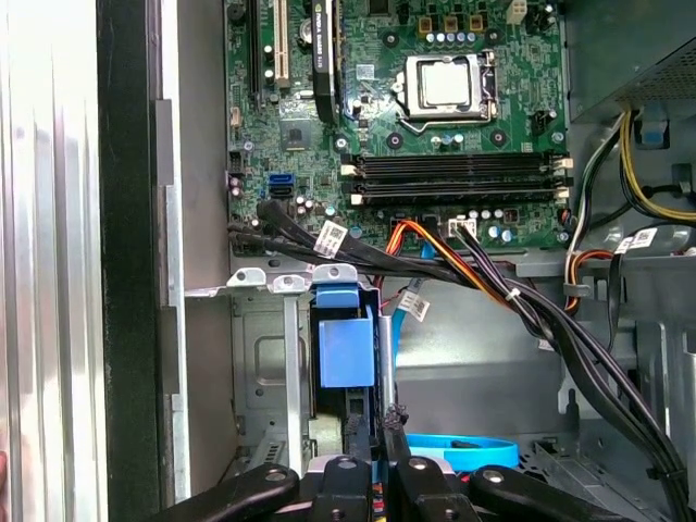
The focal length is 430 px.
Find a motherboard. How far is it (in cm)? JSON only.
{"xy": [381, 113], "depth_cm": 31.1}
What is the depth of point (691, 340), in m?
0.205
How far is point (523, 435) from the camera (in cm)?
32.4
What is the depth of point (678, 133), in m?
0.323
